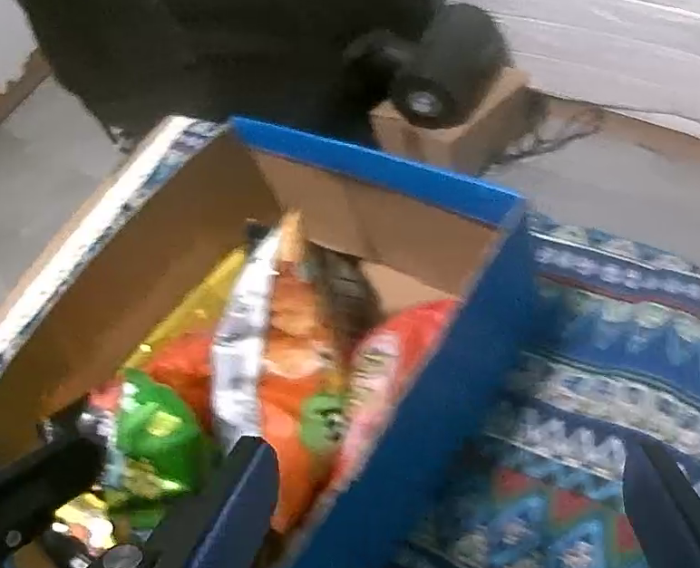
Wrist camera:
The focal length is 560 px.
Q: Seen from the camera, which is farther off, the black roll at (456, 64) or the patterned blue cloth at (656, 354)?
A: the black roll
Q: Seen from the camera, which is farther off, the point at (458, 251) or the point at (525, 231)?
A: the point at (458, 251)
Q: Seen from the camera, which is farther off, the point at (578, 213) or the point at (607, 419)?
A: the point at (578, 213)
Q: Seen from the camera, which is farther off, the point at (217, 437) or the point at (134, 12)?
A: the point at (134, 12)
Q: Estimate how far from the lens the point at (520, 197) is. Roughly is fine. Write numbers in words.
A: twenty-four centimetres
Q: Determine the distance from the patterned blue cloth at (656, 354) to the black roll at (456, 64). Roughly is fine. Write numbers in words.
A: sixty-seven centimetres
